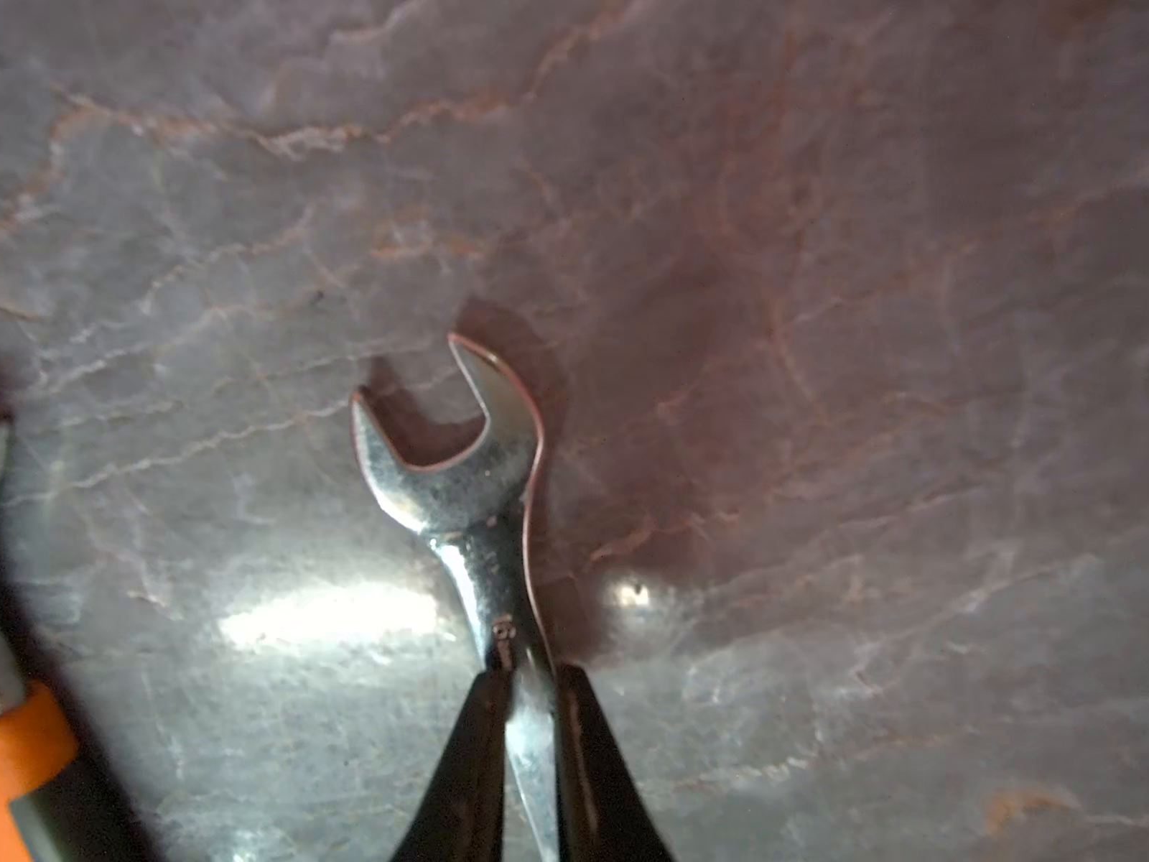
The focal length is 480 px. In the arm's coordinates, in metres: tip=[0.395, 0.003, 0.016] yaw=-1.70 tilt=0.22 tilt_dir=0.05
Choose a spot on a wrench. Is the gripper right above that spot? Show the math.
Wrench: at (462, 501)
Where the gripper would land: (527, 683)
Gap right in the picture ≈ -0.013 m
Gap up in the picture ≈ 0.037 m
Picture right, in the arm's axes = (cos(yaw), sin(yaw)) = (cos(-1.70), sin(-1.70)) = (-0.129, -0.992)
Picture up, in the arm's axes = (-sin(yaw), cos(yaw)) = (0.992, -0.129)
Move = gap right × picture right + gap up × picture up = -0.013 × (-0.129, -0.992) + 0.037 × (0.992, -0.129) = (0.038, 0.008) m
Target = tip + move = (0.395, 0.003) + (0.038, 0.008) = (0.433, 0.011) m
Length of the move = √(0.038² + 0.008²) = 0.039 m
Lined up (within 0.02 m)? 0.039 ≥ 0.02, so no
